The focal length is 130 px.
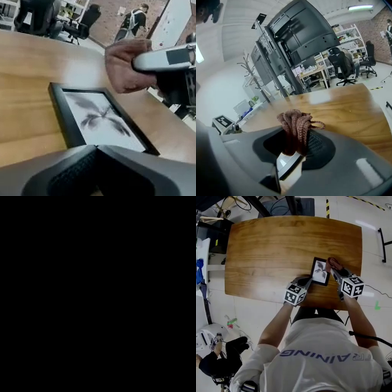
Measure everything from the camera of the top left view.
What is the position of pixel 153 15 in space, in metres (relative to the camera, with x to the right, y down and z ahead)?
(1.583, -2.251, 3.102)

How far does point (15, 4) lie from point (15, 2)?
3.7cm

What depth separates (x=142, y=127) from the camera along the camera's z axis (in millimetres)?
226

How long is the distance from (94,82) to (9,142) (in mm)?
208

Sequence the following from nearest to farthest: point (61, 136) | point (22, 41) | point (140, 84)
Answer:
point (61, 136)
point (140, 84)
point (22, 41)

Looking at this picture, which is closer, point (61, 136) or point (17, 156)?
point (17, 156)

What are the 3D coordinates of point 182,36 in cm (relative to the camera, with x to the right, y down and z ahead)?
(209.4, -143.1, 269.2)

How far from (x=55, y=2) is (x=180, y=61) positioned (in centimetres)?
199.4

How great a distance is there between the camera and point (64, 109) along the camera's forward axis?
0.536 ft

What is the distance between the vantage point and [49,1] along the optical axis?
1.31 meters

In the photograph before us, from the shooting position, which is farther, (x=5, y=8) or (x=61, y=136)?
(x=5, y=8)

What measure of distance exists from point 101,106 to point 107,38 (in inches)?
180.68

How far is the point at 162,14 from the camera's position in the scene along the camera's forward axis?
1.01m

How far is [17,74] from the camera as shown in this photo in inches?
7.40

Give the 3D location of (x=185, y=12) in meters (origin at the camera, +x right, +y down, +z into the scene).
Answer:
(1.212, -1.119, 1.379)

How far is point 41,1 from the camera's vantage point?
4.222 ft

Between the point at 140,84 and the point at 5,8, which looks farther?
the point at 5,8

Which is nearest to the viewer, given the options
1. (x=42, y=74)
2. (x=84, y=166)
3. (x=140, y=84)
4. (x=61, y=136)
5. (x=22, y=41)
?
(x=84, y=166)

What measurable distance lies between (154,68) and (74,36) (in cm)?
289.9

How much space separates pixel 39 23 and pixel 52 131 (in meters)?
1.84

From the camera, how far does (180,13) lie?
1287 millimetres

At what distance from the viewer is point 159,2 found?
9.539 feet

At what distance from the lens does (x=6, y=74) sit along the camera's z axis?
6.92 inches
